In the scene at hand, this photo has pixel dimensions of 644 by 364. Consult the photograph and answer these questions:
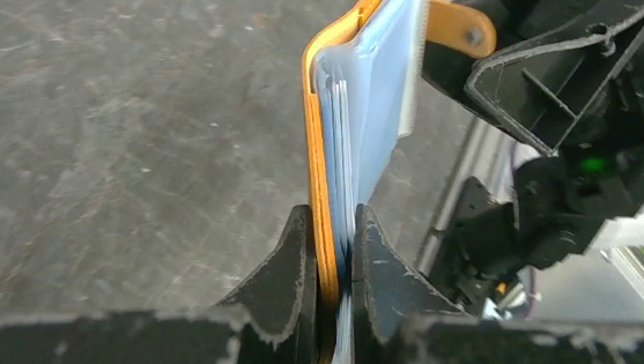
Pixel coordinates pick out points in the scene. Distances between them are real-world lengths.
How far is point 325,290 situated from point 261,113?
0.35 meters

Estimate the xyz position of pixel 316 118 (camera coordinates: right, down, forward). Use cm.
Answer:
(-0.1, -1.6, 12.6)

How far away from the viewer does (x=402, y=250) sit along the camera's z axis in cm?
47.2

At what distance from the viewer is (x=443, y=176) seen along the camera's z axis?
1.857 ft

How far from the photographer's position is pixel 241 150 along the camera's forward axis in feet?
1.31

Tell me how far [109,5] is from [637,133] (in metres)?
0.40

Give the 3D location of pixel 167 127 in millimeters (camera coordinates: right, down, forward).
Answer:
(-112, -40, 365)

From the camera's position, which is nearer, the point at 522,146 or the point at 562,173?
the point at 562,173

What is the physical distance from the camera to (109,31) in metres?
0.37

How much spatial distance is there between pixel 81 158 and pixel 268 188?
5.43 inches

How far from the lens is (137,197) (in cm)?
33.0

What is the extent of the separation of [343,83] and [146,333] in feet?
0.35

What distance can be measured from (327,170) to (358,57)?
40 millimetres

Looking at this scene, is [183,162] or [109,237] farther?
[183,162]

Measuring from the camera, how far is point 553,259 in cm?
44.3

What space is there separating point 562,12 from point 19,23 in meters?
0.34

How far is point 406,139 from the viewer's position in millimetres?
552

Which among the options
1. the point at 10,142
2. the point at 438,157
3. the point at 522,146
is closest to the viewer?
the point at 10,142

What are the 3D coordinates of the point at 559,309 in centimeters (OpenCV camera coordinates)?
(28.7, 15.4, 59.9)

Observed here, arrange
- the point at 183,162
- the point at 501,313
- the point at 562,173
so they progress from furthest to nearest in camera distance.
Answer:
the point at 501,313
the point at 562,173
the point at 183,162

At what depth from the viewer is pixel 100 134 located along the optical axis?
0.33m

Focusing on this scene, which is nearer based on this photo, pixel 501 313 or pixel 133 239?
pixel 133 239

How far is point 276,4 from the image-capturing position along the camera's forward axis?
1.656 feet
